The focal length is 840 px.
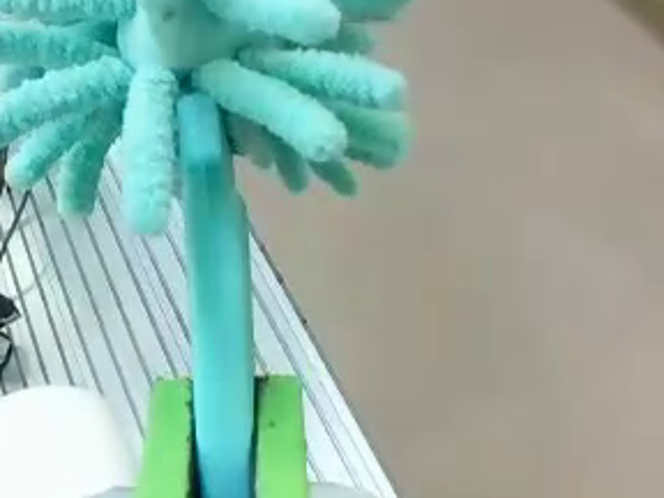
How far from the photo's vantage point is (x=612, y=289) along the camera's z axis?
0.630 metres

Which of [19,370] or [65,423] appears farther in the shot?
[19,370]

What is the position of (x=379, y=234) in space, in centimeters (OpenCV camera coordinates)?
(4.1, -1.3, 71.8)

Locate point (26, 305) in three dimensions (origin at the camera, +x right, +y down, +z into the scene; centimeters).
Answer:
(-37.6, 7.2, 98.2)

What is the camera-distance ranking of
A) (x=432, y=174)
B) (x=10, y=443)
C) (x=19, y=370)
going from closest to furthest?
1. (x=10, y=443)
2. (x=432, y=174)
3. (x=19, y=370)

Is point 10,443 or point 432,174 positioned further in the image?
point 432,174

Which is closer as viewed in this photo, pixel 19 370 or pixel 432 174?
pixel 432 174

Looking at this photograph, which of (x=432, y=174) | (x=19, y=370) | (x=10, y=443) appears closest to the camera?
(x=10, y=443)

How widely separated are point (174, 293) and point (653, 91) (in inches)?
21.68

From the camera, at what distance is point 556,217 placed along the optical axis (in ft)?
2.205

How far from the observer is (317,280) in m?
0.718

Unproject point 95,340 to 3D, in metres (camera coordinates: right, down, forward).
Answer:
(-0.271, 0.106, 0.931)

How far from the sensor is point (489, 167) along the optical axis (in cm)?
71.2

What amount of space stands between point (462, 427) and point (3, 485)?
34.8 cm

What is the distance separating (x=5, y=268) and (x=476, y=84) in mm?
641

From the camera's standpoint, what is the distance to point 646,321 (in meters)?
0.609

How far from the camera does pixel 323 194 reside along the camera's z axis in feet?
2.473

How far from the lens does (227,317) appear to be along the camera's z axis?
127mm

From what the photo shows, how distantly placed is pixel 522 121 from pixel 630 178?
0.368 ft

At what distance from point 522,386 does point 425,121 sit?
0.264 m

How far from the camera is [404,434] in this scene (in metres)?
0.632

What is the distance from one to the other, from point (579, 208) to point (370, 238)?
0.181 meters

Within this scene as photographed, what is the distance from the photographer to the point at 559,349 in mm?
623
